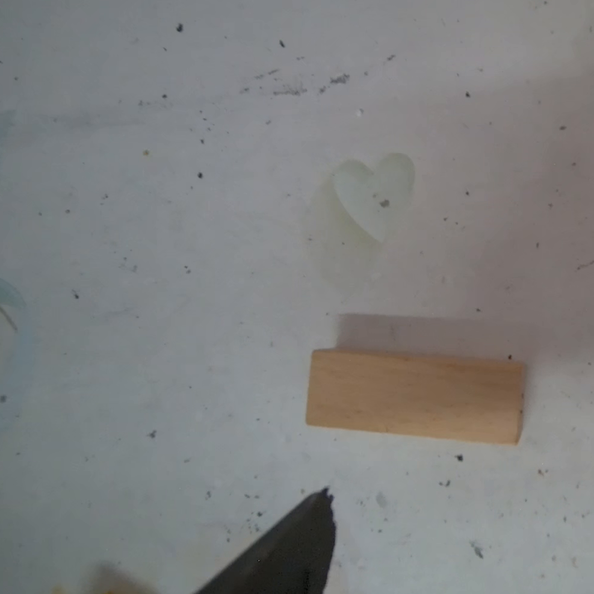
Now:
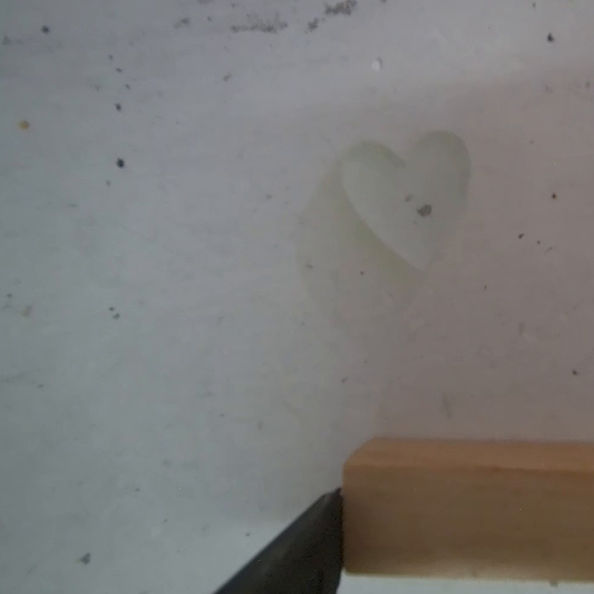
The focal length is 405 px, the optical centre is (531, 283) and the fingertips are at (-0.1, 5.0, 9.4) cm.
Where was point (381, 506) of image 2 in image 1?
[332, 379]
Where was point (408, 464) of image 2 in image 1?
[358, 356]
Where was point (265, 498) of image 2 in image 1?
[270, 393]
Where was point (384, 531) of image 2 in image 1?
[332, 396]
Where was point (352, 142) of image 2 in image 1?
[342, 161]
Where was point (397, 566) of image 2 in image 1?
[340, 420]
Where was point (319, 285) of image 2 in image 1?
[315, 251]
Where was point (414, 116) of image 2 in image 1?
[381, 144]
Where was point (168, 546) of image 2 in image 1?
[206, 427]
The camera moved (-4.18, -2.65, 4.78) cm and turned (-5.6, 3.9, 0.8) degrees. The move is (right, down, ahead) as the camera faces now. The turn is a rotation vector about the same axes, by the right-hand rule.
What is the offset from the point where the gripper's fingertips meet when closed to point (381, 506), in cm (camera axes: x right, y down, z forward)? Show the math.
In image 1: (332, 379)
Lens distortion: small
Without the rotation = (332, 379) rotated by (5.6, -3.9, -0.8) degrees = (302, 344)
Disparity in y = 344 - 506 = -162 px
Pixels from centre = 344 - 283 = 61 px
Depth = (focal length × move down - pixels from centre × move ahead) / disparity = (405 × (-2.65) - 61 × 4.78) / (-162) = (-1073.25 - 291.58) / (-162) = -1364.83 / (-162) = 8.4 cm
Right of the camera ≈ -3.1 cm
Down from the camera ≈ 4.3 cm
From the fingertips = (right, down, depth) - fingertips = (-3.1, 4.3, 8.4) - (-0.1, 5.0, 9.4) = (-3.0, -0.7, -1.0) cm
Between the fingers? maybe
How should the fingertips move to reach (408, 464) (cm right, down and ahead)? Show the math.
In image 1: (358, 356)
Lens distortion: small
Without the rotation = (358, 356) rotated by (5.6, -3.9, -0.8) degrees = (328, 320)
Disparity in y = 320 - 464 = -144 px
Pixels from centre = 320 - 283 = 37 px
Depth = (focal length × move down - pixels from centre × move ahead) / disparity = (405 × (-2.65) - 37 × 4.78) / (-144) = (-1073.25 - 176.86) / (-144) = -1250.11 / (-144) = 8.7 cm
Right of the camera ≈ -2.6 cm
Down from the camera ≈ 3.6 cm
From the fingertips = (right, down, depth) - fingertips = (-2.6, 3.6, 8.7) - (-0.1, 5.0, 9.4) = (-2.5, -1.4, -0.7) cm
Between the fingers? maybe
